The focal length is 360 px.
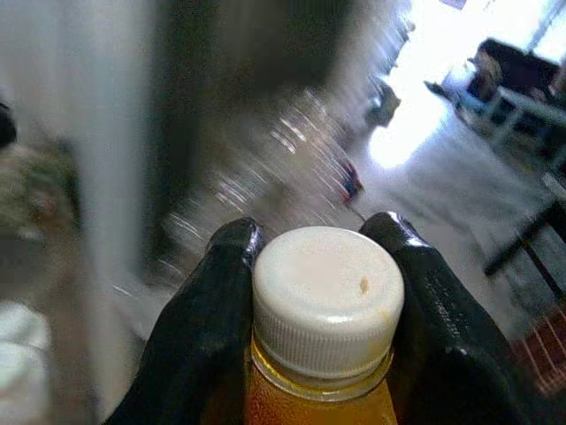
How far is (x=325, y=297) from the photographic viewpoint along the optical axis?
63 mm

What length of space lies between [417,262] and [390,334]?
0.050ft

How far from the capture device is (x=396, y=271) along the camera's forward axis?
0.070 m

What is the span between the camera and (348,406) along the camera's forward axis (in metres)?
0.069

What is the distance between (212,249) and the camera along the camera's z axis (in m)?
0.076

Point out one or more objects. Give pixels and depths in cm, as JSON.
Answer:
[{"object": "white screw cap", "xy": [325, 300], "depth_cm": 6.2}]

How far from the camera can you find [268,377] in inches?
2.71

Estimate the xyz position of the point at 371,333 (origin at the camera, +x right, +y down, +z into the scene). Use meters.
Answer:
(0.015, 0.021, 0.061)

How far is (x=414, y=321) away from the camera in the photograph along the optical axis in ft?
0.206

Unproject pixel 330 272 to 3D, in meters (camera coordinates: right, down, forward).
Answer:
(0.009, 0.012, 0.068)

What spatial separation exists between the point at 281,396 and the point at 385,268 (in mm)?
32

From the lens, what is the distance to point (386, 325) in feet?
0.203

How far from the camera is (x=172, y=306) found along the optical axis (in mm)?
62

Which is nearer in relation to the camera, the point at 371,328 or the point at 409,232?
the point at 371,328
